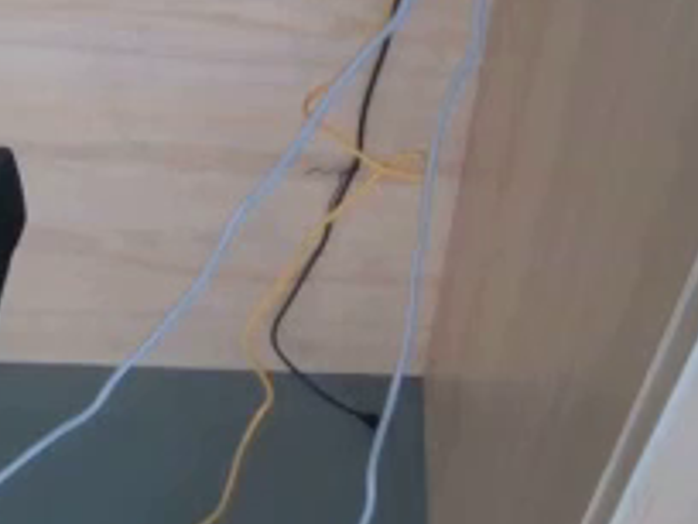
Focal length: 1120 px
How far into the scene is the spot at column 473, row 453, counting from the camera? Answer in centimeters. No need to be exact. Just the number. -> 86
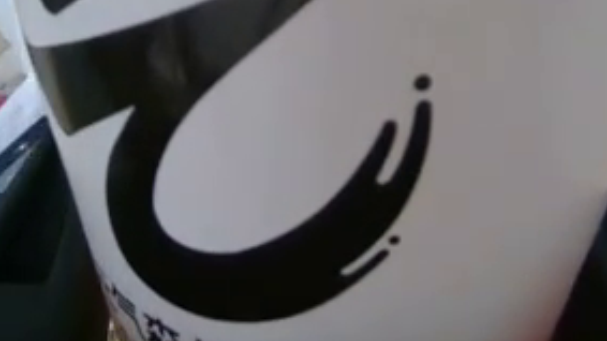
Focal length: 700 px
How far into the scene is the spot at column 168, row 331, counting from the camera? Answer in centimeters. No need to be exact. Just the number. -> 8
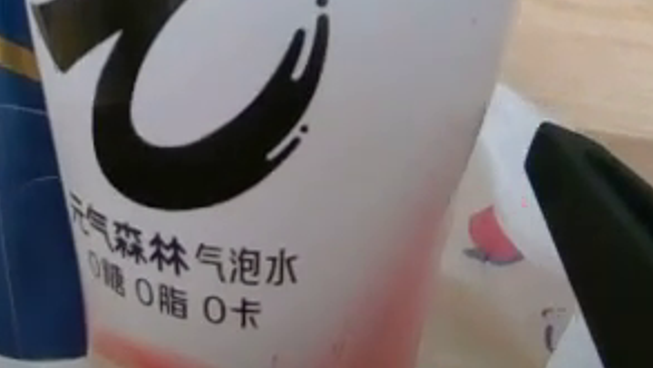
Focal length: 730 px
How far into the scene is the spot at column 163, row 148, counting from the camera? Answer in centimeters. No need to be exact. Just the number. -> 8
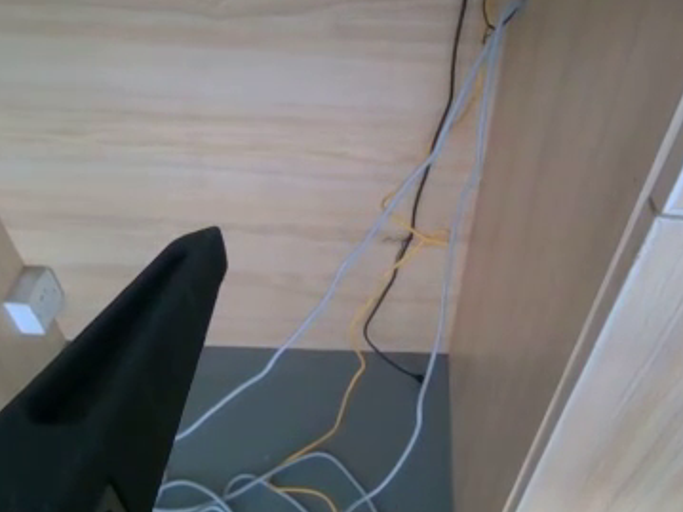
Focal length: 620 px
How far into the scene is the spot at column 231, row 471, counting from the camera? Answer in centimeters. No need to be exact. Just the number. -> 106
